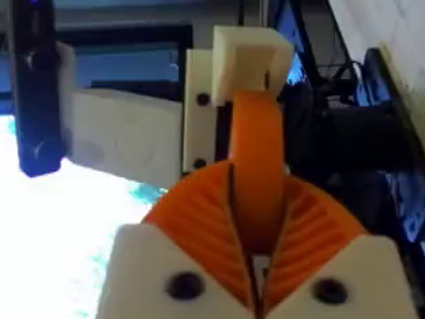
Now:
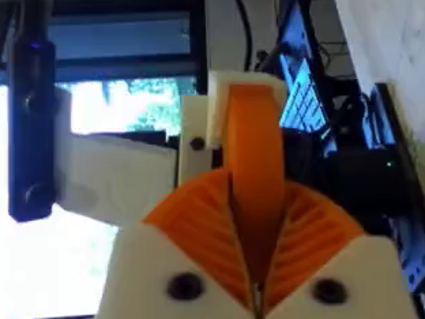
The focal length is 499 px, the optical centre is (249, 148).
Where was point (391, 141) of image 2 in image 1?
[386, 97]
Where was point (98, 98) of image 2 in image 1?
hidden
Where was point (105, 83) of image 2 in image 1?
hidden
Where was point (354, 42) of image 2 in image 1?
[345, 21]
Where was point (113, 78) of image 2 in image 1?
hidden
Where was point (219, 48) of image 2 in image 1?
hidden
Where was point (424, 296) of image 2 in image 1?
out of view
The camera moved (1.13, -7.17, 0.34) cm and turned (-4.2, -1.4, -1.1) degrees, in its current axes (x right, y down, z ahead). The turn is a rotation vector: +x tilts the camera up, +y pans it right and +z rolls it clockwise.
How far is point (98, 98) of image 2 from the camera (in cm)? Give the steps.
In image 1: hidden, so can't triangulate
Depth by eye ~ 319.4 cm
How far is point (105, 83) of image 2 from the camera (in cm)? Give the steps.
In image 1: hidden, so can't triangulate
Depth by eye ~ 322.9 cm
